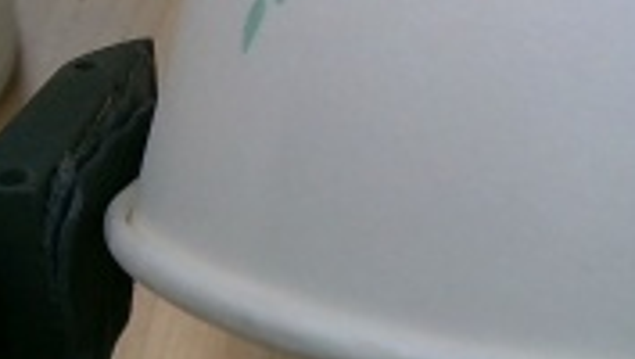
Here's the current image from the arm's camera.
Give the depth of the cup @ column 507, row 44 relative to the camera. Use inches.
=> 2.3 inches
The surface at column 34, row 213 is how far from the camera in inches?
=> 2.8 inches
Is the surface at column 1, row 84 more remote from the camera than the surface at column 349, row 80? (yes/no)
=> Yes
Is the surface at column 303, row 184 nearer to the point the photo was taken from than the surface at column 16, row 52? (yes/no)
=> Yes
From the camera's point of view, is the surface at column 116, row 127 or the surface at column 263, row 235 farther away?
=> The surface at column 116, row 127
